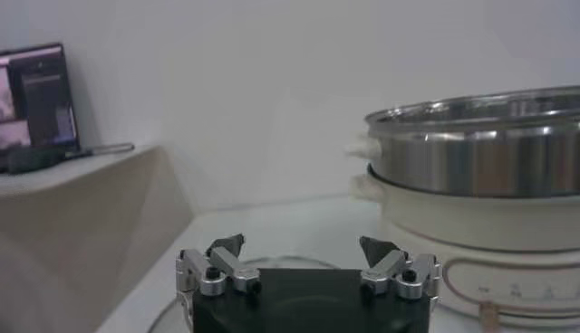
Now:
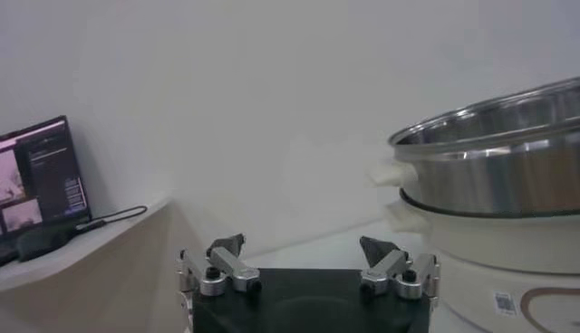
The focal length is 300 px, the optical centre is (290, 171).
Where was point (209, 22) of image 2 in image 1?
out of view
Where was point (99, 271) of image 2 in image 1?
[82, 201]
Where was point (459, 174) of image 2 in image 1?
[418, 153]
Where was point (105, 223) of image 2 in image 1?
[93, 154]
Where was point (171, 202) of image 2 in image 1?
[159, 147]
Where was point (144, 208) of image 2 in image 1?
[132, 146]
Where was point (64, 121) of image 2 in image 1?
[61, 48]
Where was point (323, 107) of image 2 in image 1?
[320, 77]
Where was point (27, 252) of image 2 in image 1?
[16, 168]
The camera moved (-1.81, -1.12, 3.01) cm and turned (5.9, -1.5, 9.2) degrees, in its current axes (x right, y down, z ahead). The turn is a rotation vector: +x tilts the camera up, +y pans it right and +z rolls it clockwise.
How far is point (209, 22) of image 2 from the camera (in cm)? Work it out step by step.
In image 1: out of view, so can't triangulate
Depth by eye ≈ 69.5 cm
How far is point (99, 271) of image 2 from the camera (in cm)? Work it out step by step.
In image 1: (82, 201)
Lens distortion: small
With the camera's turn undone = (82, 201) rotated by (-5.9, 1.5, -9.2) degrees = (99, 264)
Disparity in y = 264 - 271 = -7 px, too small to triangulate
Depth by eye ≈ 79.6 cm
